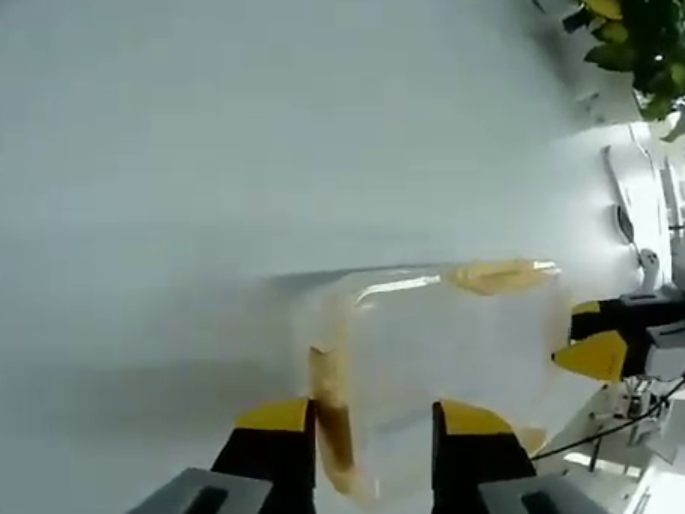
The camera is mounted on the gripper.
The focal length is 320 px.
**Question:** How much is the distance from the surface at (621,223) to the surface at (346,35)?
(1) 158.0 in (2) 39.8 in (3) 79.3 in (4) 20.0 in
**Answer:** 4

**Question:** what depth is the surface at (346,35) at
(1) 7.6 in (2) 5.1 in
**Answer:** 1

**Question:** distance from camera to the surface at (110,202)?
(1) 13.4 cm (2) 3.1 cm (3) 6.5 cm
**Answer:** 1

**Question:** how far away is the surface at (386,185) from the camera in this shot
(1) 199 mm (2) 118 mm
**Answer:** 1

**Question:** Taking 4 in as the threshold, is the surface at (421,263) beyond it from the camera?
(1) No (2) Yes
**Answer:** 2

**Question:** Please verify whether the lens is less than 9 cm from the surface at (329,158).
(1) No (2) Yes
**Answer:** 1

